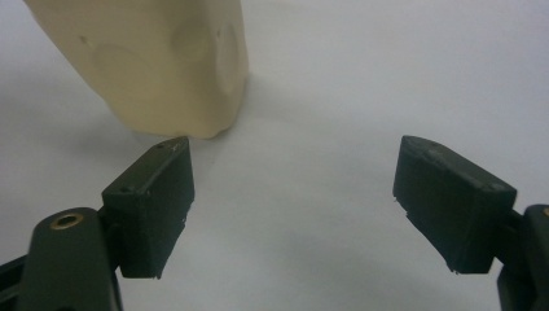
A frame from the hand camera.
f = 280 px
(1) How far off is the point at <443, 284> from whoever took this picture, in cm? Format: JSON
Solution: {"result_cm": 13.7}
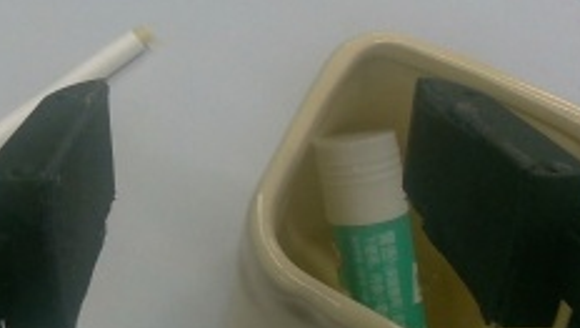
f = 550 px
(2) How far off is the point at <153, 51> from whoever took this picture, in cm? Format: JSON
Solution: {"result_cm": 27.6}
